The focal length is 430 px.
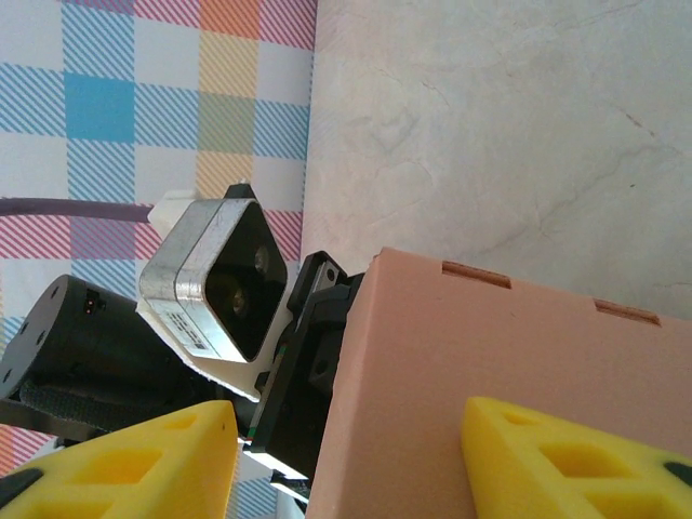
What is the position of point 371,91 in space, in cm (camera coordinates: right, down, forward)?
(3.2, -17.7, 44.1)

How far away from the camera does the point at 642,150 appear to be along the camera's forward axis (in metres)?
0.184

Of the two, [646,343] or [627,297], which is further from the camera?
[627,297]

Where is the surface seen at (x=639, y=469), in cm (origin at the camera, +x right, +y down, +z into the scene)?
(4.4, 3.0, 6.1)

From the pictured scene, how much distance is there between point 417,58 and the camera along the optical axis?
0.357 m

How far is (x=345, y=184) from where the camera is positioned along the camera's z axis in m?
0.509

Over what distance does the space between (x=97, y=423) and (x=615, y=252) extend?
0.799 ft

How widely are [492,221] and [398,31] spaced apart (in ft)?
0.737

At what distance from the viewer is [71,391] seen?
172mm

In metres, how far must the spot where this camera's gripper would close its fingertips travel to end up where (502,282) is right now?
0.058

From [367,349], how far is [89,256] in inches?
25.68

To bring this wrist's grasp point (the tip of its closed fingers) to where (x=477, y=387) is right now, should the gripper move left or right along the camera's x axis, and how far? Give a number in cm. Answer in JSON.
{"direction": "right", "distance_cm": 3.0}

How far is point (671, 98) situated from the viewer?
0.568ft

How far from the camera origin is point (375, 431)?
0.288ft

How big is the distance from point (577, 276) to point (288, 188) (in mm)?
556

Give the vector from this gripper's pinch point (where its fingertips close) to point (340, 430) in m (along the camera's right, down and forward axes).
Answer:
(-0.002, 0.003, 0.002)

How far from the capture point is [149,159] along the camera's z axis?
0.631 m

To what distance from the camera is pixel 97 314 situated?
0.178 m

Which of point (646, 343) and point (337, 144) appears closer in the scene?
point (646, 343)

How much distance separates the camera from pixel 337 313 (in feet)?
0.547

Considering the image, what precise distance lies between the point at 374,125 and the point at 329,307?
1.016ft

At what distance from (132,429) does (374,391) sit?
48 millimetres

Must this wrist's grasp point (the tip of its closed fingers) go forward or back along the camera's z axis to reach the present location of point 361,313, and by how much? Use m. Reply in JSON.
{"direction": "forward", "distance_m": 0.025}

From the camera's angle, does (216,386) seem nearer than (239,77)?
Yes

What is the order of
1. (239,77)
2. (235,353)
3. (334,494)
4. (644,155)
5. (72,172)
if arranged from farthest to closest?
1. (239,77)
2. (72,172)
3. (644,155)
4. (235,353)
5. (334,494)

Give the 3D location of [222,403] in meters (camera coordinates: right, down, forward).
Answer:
(-0.025, 0.030, 0.088)

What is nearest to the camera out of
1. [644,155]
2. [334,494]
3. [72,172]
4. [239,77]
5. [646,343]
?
[334,494]
